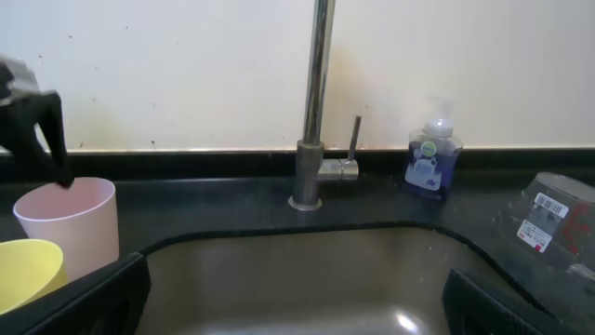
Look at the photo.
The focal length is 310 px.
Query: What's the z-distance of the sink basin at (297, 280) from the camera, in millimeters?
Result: 410
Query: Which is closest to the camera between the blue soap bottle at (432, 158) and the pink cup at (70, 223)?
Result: pink cup
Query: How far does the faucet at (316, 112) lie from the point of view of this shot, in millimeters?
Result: 400
